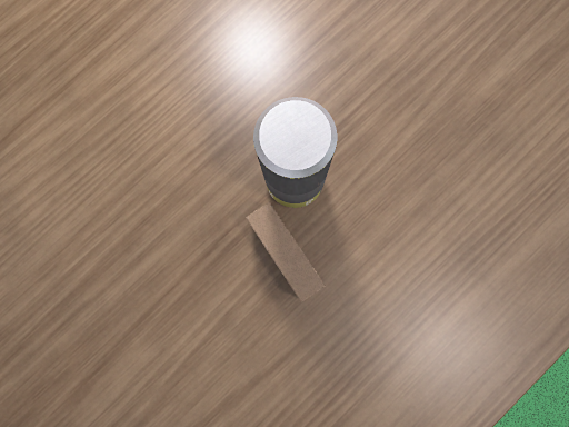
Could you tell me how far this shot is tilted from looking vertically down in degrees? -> 8 degrees
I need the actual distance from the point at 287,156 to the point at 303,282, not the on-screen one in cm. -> 11.8 cm
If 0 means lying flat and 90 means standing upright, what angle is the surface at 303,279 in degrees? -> 0 degrees
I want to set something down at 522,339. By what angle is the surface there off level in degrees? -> 0 degrees
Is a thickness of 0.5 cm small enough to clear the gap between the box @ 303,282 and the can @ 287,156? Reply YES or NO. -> YES
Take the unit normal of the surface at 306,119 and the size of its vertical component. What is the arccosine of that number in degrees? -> 0 degrees
